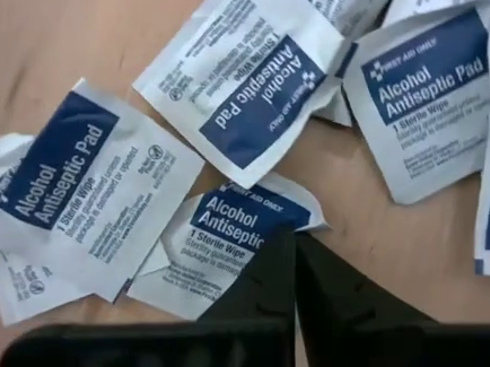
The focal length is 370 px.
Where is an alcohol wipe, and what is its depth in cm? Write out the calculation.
Pixel: (77, 208)
Edge pixels: (41, 264), (137, 111)
Apparent size = sqrt((137 - 41)^2 + (264 - 111)^2) = 181 px
Real size ≈ 4.2 cm
Distance = focal length * real size / apparent size = 370 * 4.2 / 181 = 8.6 cm
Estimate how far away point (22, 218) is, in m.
0.081
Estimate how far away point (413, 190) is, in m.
0.090
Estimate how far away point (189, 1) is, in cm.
8.5
